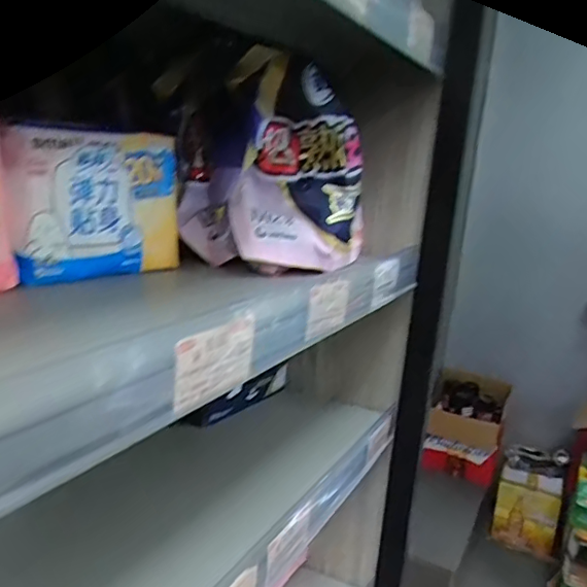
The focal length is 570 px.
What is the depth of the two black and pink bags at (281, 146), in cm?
42.6
